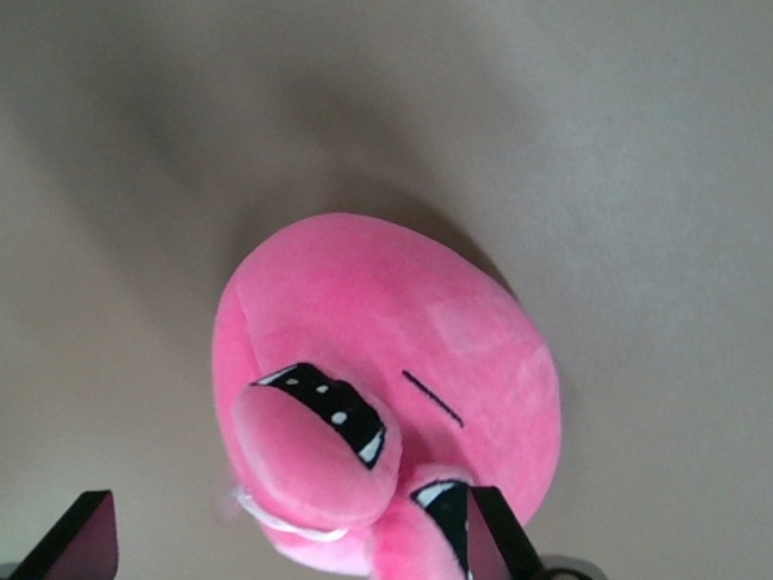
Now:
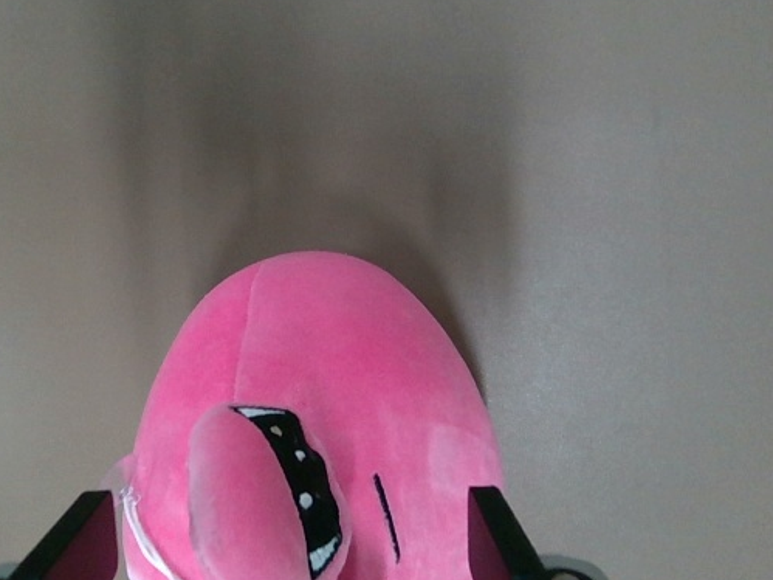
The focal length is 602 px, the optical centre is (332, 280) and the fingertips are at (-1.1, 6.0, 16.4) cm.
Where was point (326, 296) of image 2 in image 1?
[292, 262]
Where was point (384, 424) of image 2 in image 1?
[387, 329]
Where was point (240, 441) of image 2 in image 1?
[261, 403]
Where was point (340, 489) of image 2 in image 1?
[374, 396]
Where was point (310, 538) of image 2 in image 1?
[354, 442]
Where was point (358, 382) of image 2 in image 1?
[348, 310]
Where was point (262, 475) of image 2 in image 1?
[287, 417]
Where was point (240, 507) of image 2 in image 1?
[280, 446]
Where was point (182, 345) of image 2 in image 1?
[214, 363]
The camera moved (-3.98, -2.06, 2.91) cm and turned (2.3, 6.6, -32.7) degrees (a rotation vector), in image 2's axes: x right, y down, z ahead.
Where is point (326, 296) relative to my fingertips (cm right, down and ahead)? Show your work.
Match in image 1: (292, 262)
Lens distortion: small
Without the rotation = (292, 262) rotated by (-2.3, -6.6, 32.7) degrees = (235, 246)
Parallax in x = 235 − 326 = -91 px
Pixels from centre = 235 − 332 = -97 px
Depth = (focal length × move right − pixels from centre × move ahead) / parallax = (602 × (-3.98) − (-97) × 2.91) / (-91) = (-2395.96 − (-282.27)) / (-91) = -2113.69 / (-91) = 23.2 cm
Right of the camera = (x − centre x) × depth / focal length = (326 − 332) × 23.2 / 602 = -0.2 cm
Down from the camera = (y − centre y) × depth / focal length = (296 − 280) × 23.2 / 602 = 0.6 cm
From the fingertips = (right, down, depth) − fingertips = (-0.2, 0.6, 23.2) − (-1.1, 6.0, 16.4) = (0.9, -5.4, 6.8) cm
Between the fingers? no
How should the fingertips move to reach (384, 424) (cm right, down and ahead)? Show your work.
Match in image 1: (387, 329)
Lens distortion: small
Without the rotation = (387, 329) rotated by (-2.3, -6.6, 32.7) degrees = (279, 355)
Parallax in x = 279 − 384 = -105 px
Pixels from centre = 279 − 332 = -53 px
Depth = (focal length × move right − pixels from centre × move ahead) / parallax = (602 × (-3.98) − (-53) × 2.91) / (-105) = (-2395.96 − (-154.23)) / (-105) = -2241.73 / (-105) = 21.3 cm
Right of the camera = (x − centre x) × depth / focal length = (384 − 332) × 21.3 / 602 = 1.8 cm
Down from the camera = (y − centre y) × depth / focal length = (424 − 280) × 21.3 / 602 = 5.1 cm
From the fingertips = (right, down, depth) − fingertips = (1.8, 5.1, 21.3) − (-1.1, 6.0, 16.4) = (2.9, -0.9, 4.9) cm
Between the fingers? no
